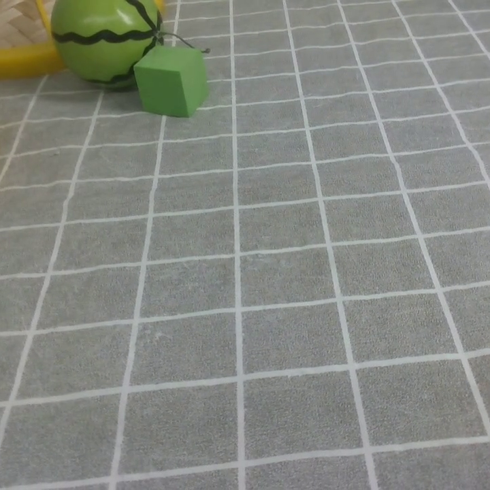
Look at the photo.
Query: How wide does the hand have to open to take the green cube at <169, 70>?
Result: 4.8 centimeters or so.
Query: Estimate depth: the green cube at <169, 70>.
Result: The camera is 40.3 centimeters from the green cube at <169, 70>.
